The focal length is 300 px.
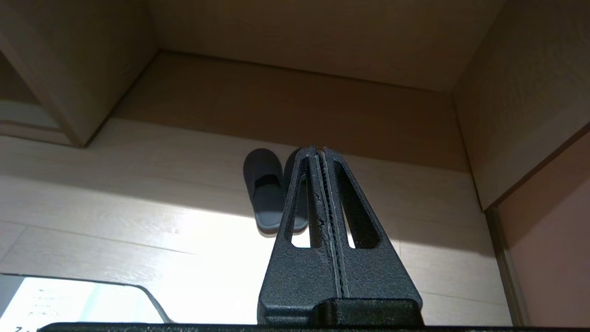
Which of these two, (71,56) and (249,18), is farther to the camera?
(249,18)

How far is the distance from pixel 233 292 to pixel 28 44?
27.92 inches

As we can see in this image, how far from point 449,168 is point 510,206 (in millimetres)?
209

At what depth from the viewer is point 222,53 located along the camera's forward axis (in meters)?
1.15

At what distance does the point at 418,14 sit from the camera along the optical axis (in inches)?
36.76

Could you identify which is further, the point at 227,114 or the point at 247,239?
the point at 227,114

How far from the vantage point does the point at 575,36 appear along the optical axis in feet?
2.02

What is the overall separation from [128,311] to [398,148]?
825 mm

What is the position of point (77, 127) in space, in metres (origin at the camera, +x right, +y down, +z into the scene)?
(-0.607, -0.111, 0.822)

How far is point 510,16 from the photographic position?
2.743 feet

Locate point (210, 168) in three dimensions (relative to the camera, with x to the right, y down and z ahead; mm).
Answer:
(-245, 3, 861)

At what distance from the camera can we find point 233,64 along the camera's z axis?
3.767 feet

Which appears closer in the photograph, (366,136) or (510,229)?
(510,229)

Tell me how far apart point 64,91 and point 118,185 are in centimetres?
27.2

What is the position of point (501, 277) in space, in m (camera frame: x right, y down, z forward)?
(0.508, 0.273, 0.723)

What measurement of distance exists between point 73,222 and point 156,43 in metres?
0.73

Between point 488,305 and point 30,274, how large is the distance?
1043 millimetres

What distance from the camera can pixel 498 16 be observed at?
2.924 ft

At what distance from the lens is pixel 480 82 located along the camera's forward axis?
0.94 m

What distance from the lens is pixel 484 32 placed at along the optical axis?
0.94 metres

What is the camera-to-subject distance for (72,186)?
0.80 m
